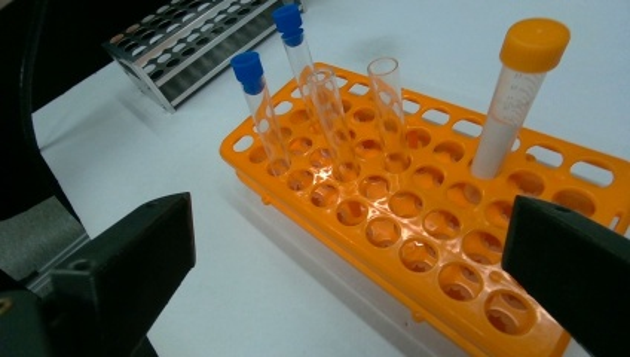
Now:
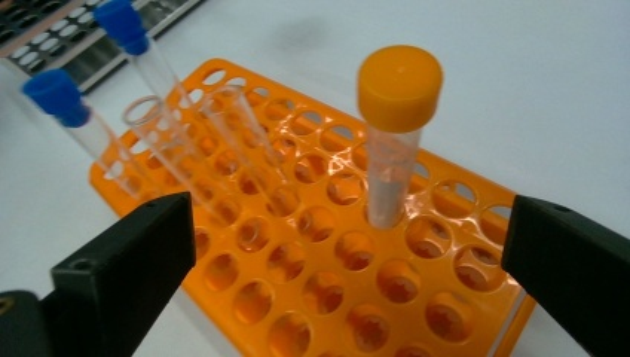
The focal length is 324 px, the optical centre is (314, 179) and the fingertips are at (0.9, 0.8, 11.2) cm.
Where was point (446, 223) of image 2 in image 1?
[540, 174]
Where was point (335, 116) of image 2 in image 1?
[430, 102]
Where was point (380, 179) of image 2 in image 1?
[500, 122]
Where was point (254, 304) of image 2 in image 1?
[383, 235]
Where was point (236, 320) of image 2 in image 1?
[369, 246]
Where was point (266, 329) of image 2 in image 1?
[396, 251]
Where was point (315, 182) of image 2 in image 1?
[422, 148]
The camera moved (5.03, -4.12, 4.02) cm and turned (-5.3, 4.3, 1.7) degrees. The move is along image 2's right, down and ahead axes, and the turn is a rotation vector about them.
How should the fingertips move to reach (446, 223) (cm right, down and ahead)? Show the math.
Same point in image 1: (540, 174)
Lens distortion: small
With the camera's turn undone = (540, 174) rotated by (5.3, -4.3, -1.7) degrees = (506, 139)
Shift in y = 139 − 223 = -84 px
Pixels from centre = 139 − 179 = -40 px
Depth = (focal length × move down − pixels from centre × move ahead) ÷ shift = (324 × (-4.12) − (-40) × 4.02) ÷ (-84) = (-1334.88 − (-160.8)) ÷ (-84) = -1174.08 ÷ (-84) = 14.0 cm
Right of the camera = (x − centre x) × depth ÷ focal length = (446 − 314) × 14.0 ÷ 324 = 5.7 cm
Down from the camera = (y − centre y) × depth ÷ focal length = (223 − 179) × 14.0 ÷ 324 = 1.9 cm
From the fingertips = (right, down, depth) − fingertips = (5.7, 1.9, 14.0) − (0.9, 0.8, 11.2) = (4.8, 1.1, 2.8) cm
Between the fingers? no
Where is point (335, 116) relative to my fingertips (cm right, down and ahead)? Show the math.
Same point in image 1: (430, 102)
Lens distortion: small
With the camera's turn undone = (430, 102) rotated by (5.3, -4.3, -1.7) degrees = (403, 69)
Shift in x = 403 − 335 = 68 px
Pixels from centre = 403 − 314 = 89 px
Depth = (focal length × move right − pixels from centre × move ahead) ÷ shift = (324 × 5.03 − 89 × 4.02) ÷ 68 = (1629.72 − 357.78) ÷ 68 = 1271.94 ÷ 68 = 18.7 cm
Right of the camera = (x − centre x) × depth ÷ focal length = (335 − 314) × 18.7 ÷ 324 = 1.2 cm
Down from the camera = (y − centre y) × depth ÷ focal length = (116 − 179) × 18.7 ÷ 324 = -3.6 cm
From the fingertips = (right, down, depth) − fingertips = (1.2, -3.6, 18.7) − (0.9, 0.8, 11.2) = (0.3, -4.4, 7.5) cm
Between the fingers? no
